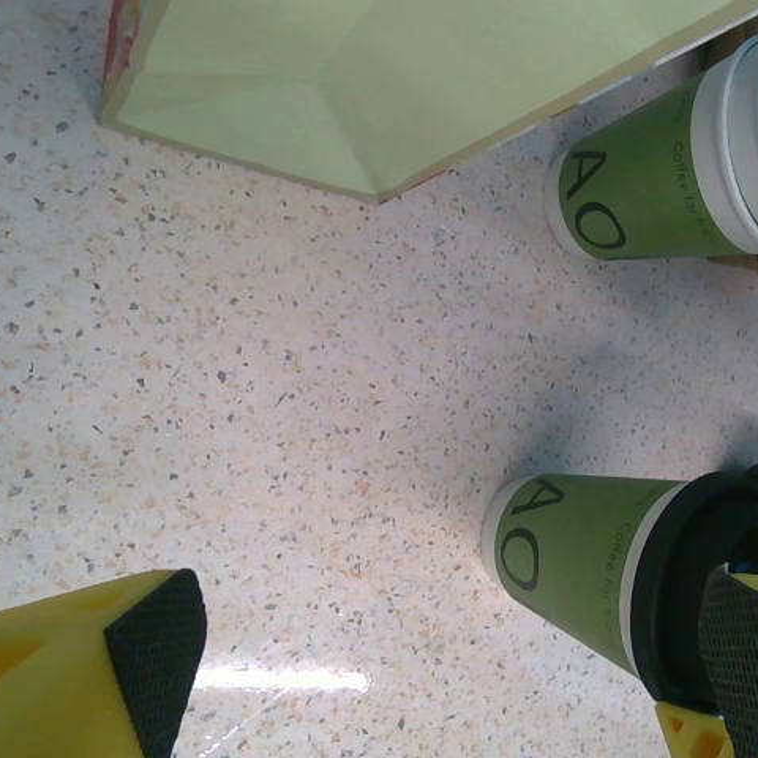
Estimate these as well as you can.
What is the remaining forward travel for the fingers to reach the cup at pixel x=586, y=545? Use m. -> 0.115
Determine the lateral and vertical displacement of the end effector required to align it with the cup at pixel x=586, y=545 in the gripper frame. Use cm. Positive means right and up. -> (5.2, -9.2)
